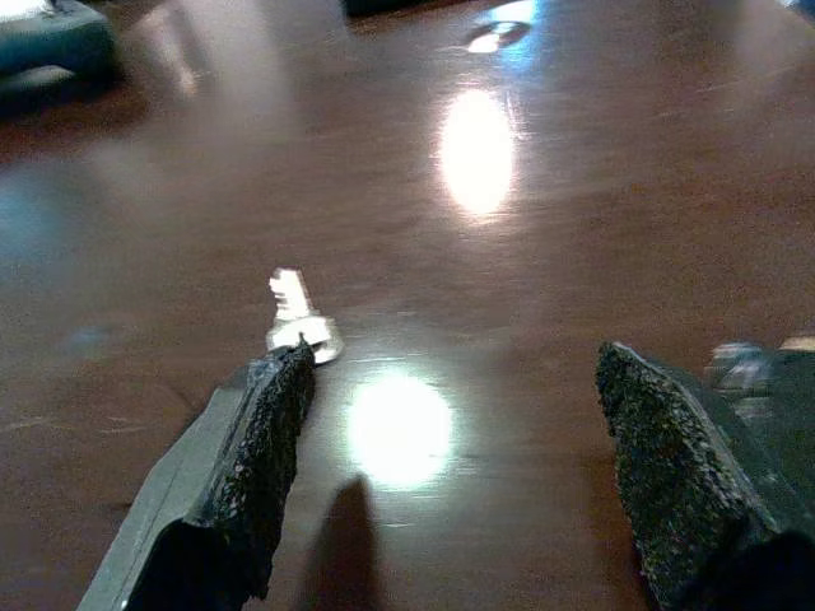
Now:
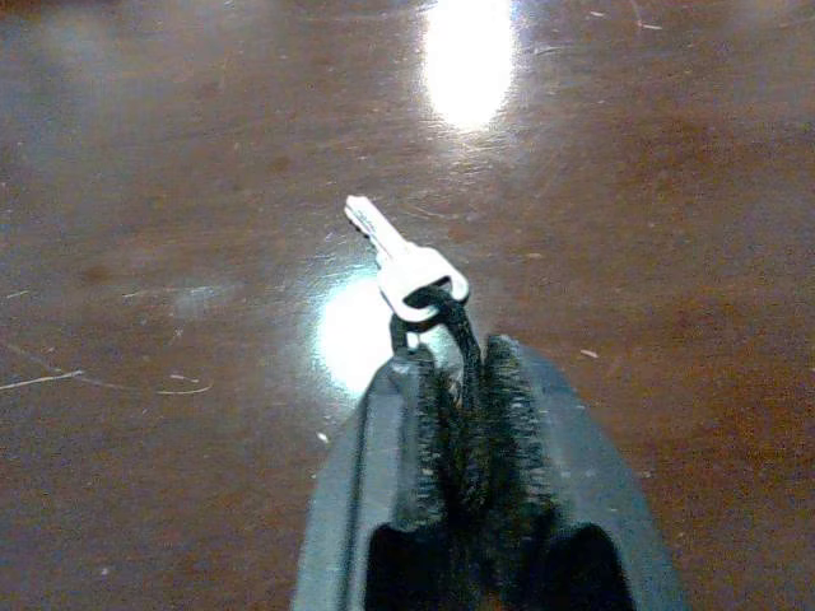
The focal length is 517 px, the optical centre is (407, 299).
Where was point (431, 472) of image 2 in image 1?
on the gripper
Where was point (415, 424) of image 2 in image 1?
on the gripper
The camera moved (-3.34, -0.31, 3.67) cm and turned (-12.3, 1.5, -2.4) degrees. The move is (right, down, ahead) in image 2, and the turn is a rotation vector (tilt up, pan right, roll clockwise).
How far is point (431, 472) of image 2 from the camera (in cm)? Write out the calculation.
Same point in image 1: it moves with the camera, so can't triangulate
Depth by eye ~ 7.0 cm
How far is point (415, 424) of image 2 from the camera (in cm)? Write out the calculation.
Same point in image 1: it moves with the camera, so can't triangulate
Depth by eye ~ 7.6 cm
